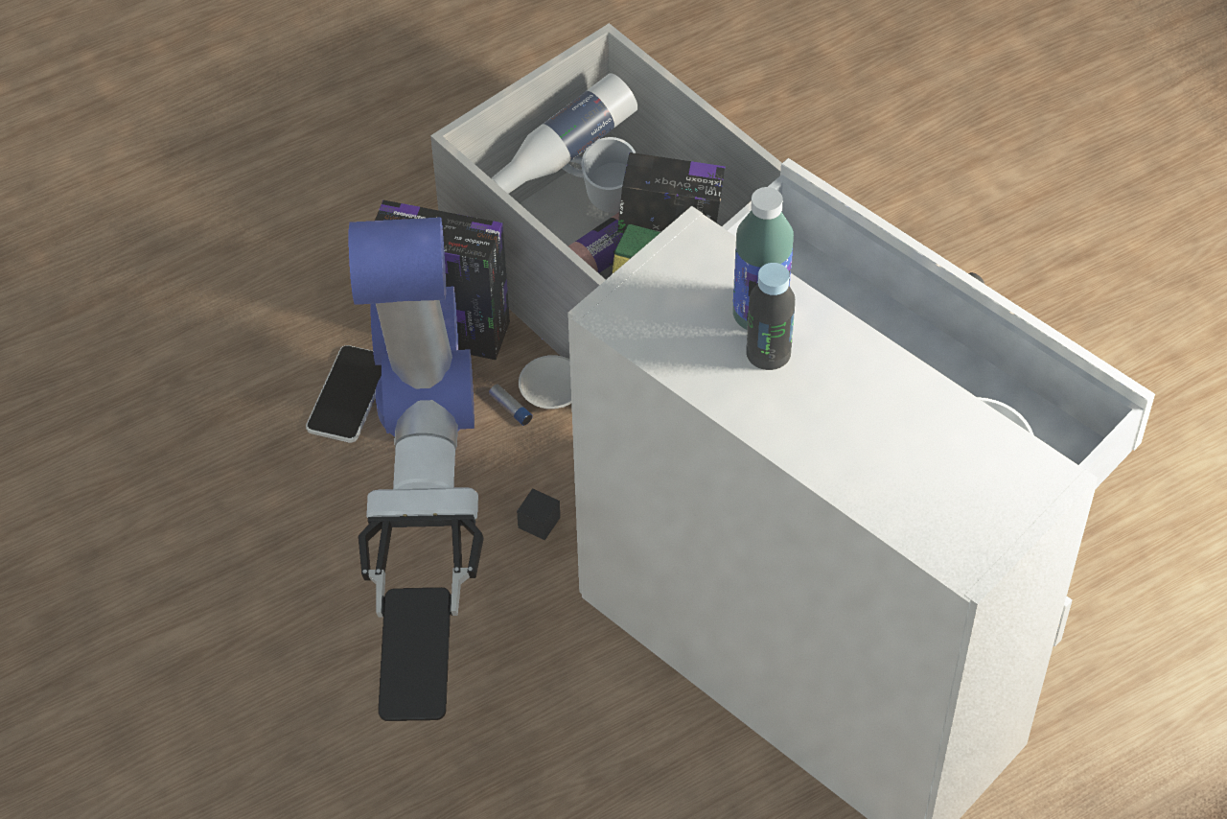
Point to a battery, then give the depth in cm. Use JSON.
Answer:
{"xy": [510, 405], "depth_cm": 305.4}

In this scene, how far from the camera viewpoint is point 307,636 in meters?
2.876

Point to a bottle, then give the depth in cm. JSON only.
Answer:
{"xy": [569, 132], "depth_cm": 309.8}

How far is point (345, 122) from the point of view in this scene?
336.8 centimetres

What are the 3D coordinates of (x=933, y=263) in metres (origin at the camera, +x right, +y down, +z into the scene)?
(0.336, -0.153, 2.532)

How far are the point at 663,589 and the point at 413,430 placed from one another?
1.097ft

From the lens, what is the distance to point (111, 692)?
2.834 metres

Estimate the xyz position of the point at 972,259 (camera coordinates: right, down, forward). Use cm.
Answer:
(47.8, -20.0, 321.0)

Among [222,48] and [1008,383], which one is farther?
[222,48]

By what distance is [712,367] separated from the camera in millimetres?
2429

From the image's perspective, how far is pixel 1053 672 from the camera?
9.307 feet

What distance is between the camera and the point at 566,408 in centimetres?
307.2

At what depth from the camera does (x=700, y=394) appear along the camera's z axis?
7.906ft

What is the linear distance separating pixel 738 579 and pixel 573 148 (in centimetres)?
76.3

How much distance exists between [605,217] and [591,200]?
0.204ft

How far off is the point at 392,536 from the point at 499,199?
17.23 inches

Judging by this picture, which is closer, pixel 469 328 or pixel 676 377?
pixel 676 377

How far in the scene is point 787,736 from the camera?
107.84 inches

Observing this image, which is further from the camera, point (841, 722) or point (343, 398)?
point (343, 398)
